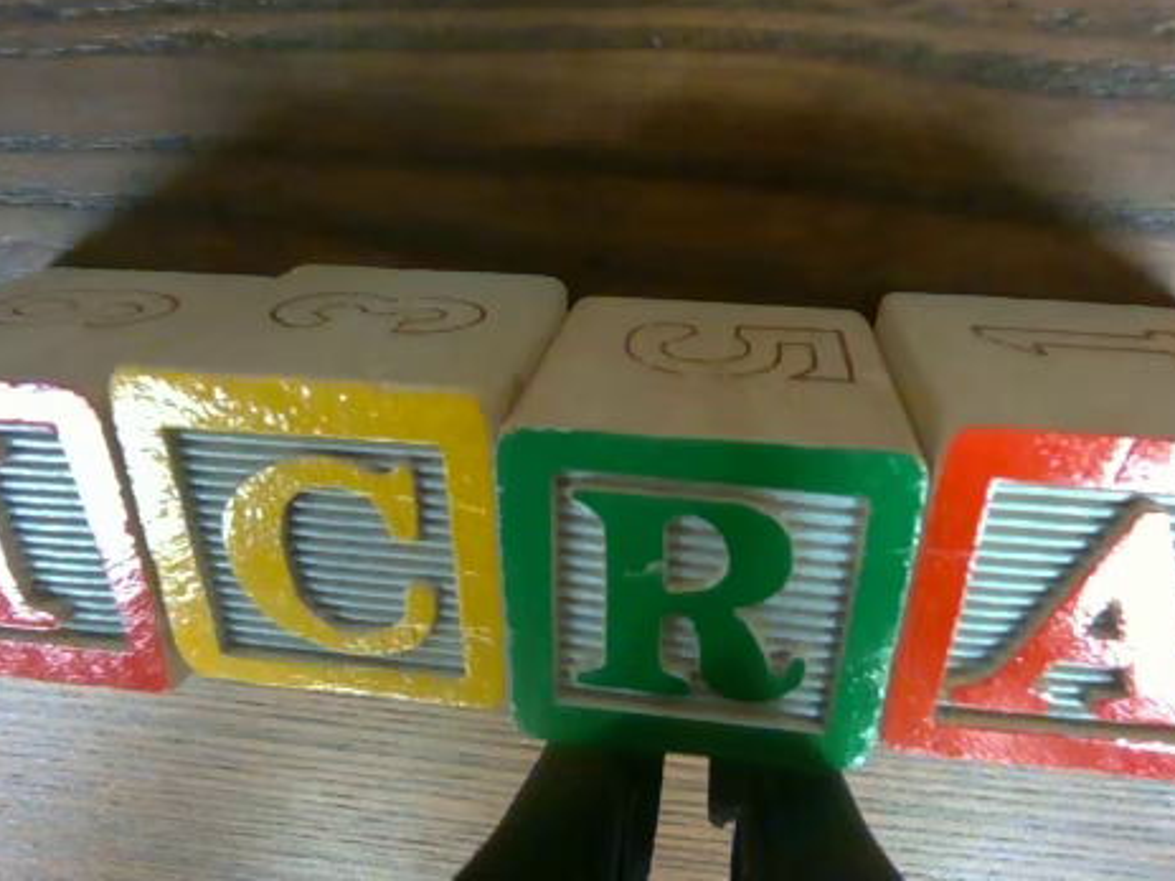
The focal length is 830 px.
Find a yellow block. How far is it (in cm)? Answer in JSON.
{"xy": [166, 399], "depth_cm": 5.9}
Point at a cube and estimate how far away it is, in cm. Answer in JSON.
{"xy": [305, 432], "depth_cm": 5.8}
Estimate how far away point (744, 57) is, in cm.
7.4
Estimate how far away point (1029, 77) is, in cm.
7.3
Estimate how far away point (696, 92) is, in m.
0.08
